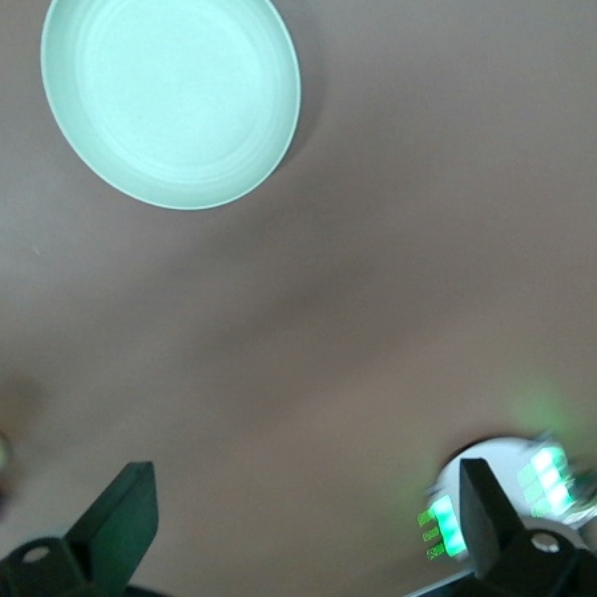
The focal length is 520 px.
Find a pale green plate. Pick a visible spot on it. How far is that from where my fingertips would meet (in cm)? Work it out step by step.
Where the fingertips would meet: pixel (308, 467), depth ~ 16.4 cm
Pale green plate: pixel (169, 61), depth ~ 46.1 cm
Ahead = object depth - fingertip depth = 46.1 - 16.4 = 29.7 cm
Right of the fingertips ~ -14.5 cm
Down from the fingertips ~ -25.6 cm
Distance = sqrt(ahead**2 + right**2 + down**2) = sqrt(29.7**2 + (-14.5)**2 + (-25.6)**2) = 41.8 cm
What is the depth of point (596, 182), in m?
0.524
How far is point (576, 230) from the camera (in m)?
0.548
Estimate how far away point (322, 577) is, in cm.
81.7
